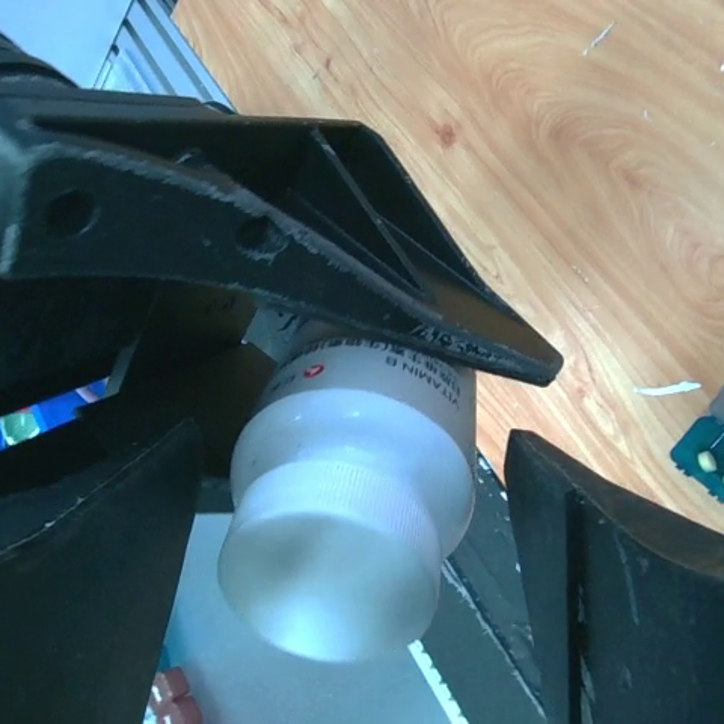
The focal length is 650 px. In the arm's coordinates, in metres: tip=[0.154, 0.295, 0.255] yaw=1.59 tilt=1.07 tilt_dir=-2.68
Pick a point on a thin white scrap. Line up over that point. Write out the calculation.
Thin white scrap: pixel (687, 385)
Spot straight below the gripper: (350, 436)
Offset right in the picture ≈ 0.017 m
Offset up in the picture ≈ 0.010 m
Picture right, in the arm's axes = (cos(yaw), sin(yaw)) = (cos(1.59), sin(1.59)) = (-0.019, 1.000)
Picture up, in the arm's axes = (-sin(yaw), cos(yaw)) = (-1.000, -0.019)
Move = offset right × picture right + offset up × picture up = 0.017 × (-0.019, 1.000) + 0.010 × (-1.000, -0.019) = (-0.010, 0.017) m
Target = tip + move = (0.154, 0.295) + (-0.010, 0.017) = (0.144, 0.312) m
Length of the move = √((-0.010)² + 0.017²) = 0.01972 m
Lined up to begin with (within 0.02 m)? 0.01972 < 0.02, so yes
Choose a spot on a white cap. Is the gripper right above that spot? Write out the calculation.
White cap: pixel (332, 546)
Spot straight below the gripper: (350, 436)
Offset right in the picture ≈ 0.025 m (as if seen from straight overhead; perspective puts the point's pixel left of the landing spot)
Offset up in the picture ≈ -0.015 m
Picture right, in the arm's axes = (cos(yaw), sin(yaw)) = (cos(1.59), sin(1.59)) = (-0.019, 1.000)
Picture up, in the arm's axes = (-sin(yaw), cos(yaw)) = (-1.000, -0.019)
Move = offset right × picture right + offset up × picture up = 0.025 × (-0.019, 1.000) + (-0.015) × (-1.000, -0.019) = (0.015, 0.025) m
Target = tip + move = (0.154, 0.295) + (0.015, 0.025) = (0.169, 0.320) m
Length of the move = √(0.015² + 0.025²) = 0.029 m
Lined up (within 0.02 m)? 0.029 ≥ 0.02, so no
